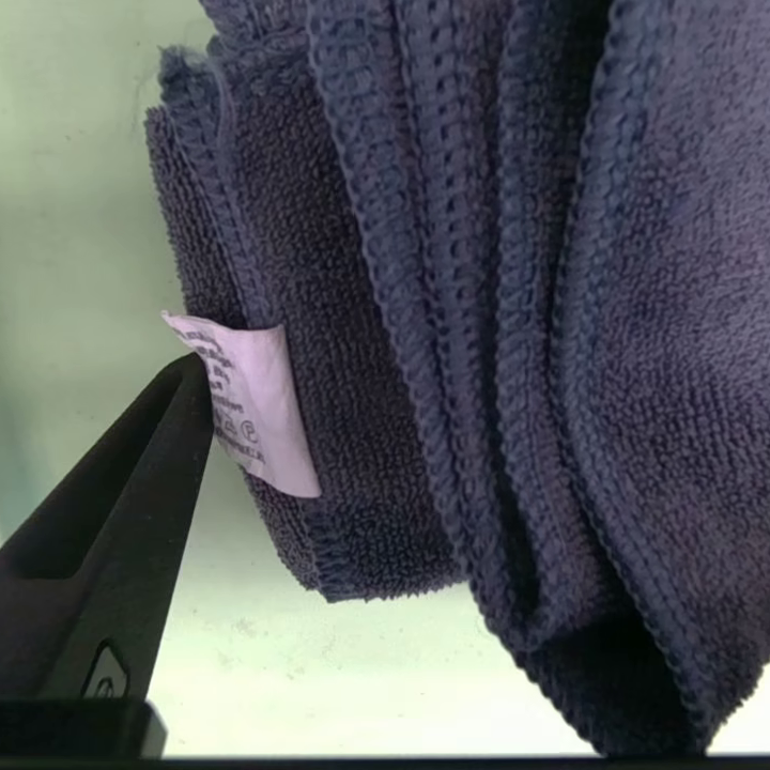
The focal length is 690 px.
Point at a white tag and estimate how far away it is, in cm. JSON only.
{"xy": [262, 406], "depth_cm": 9.8}
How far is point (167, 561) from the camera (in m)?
0.095
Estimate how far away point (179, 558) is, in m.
0.100
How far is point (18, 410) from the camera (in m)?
0.135
